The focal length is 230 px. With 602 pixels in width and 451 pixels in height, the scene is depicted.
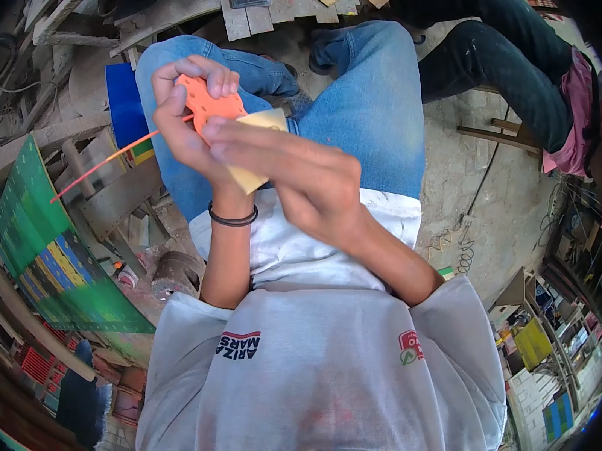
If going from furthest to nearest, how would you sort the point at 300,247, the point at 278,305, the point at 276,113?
the point at 300,247 → the point at 278,305 → the point at 276,113

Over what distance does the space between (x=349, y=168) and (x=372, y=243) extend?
0.093 meters

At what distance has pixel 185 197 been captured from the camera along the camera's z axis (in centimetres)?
26.5

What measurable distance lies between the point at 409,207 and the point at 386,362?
213 millimetres

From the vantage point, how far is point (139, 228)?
1.593 feet

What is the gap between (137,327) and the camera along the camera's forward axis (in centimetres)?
31.5

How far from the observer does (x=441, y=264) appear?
1.177m

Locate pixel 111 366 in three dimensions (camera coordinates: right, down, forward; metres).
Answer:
(-2.523, 1.896, 1.867)

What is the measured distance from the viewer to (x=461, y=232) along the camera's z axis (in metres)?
1.069

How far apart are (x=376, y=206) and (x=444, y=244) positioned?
1.082 metres

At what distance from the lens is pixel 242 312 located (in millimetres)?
239

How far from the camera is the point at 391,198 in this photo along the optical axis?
0.296 meters

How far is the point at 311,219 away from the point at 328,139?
14.6 cm

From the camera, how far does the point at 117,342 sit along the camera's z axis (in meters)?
1.491

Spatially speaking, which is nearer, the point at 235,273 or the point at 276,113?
the point at 276,113

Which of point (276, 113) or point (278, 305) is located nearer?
point (276, 113)

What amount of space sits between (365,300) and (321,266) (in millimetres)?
68

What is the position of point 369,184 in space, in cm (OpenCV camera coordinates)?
(8.9, -5.4, 28.8)

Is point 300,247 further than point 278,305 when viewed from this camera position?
Yes

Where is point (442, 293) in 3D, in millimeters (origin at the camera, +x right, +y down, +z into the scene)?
(184, 86, 251)

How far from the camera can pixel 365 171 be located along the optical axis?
0.282 m

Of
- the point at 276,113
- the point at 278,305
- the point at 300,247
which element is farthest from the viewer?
the point at 300,247

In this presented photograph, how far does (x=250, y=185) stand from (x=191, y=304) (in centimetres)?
19.8
